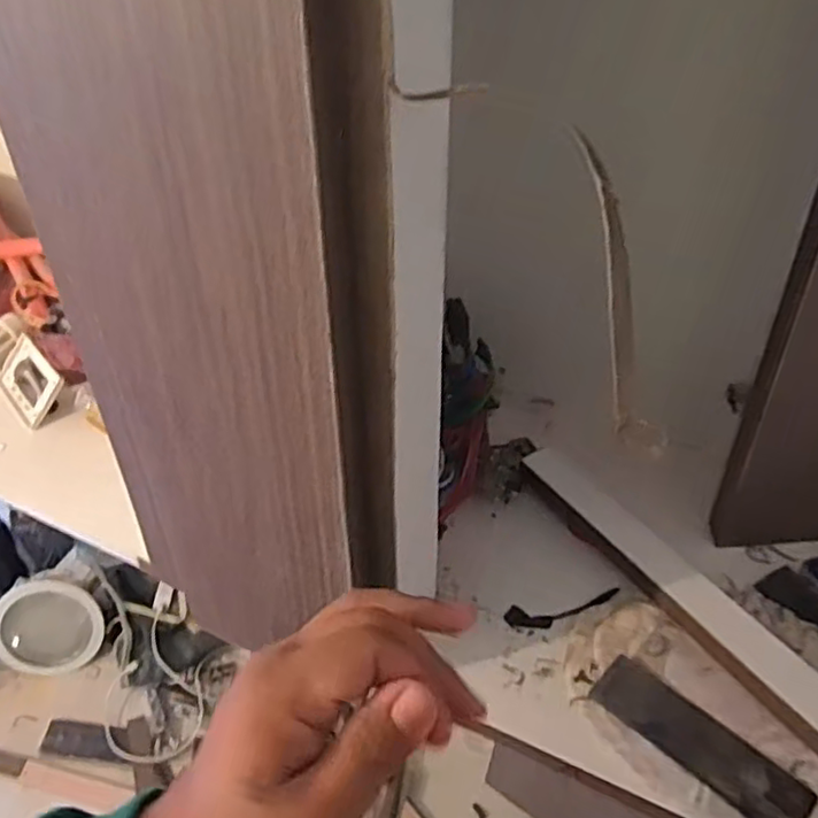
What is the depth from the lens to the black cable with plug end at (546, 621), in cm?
56.7
